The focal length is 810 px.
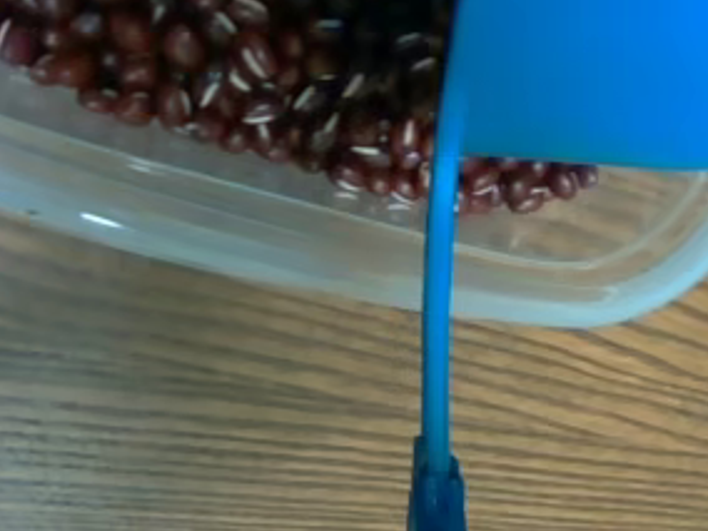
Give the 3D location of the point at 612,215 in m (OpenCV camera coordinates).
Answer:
(0.052, -0.010, 0.159)

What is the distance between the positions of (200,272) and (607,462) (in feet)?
0.500

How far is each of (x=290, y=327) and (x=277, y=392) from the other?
0.019 metres

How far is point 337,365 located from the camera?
220 mm

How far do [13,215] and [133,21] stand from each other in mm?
75

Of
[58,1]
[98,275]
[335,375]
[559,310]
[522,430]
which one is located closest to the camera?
[58,1]

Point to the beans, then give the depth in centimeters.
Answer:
(170,23), 12.7 centimeters

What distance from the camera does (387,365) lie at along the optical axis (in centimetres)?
22.4

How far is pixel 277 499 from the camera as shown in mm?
231

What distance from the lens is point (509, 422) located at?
245 mm

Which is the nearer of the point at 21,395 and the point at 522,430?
the point at 21,395

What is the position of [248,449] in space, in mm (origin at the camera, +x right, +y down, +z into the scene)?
(-28, 50, 222)

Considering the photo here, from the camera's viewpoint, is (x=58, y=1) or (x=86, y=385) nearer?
(x=58, y=1)

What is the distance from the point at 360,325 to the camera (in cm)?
21.7

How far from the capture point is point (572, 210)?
0.542 ft

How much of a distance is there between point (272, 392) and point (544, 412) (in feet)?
0.286

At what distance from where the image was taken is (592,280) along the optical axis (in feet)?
0.493

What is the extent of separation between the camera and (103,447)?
210 millimetres
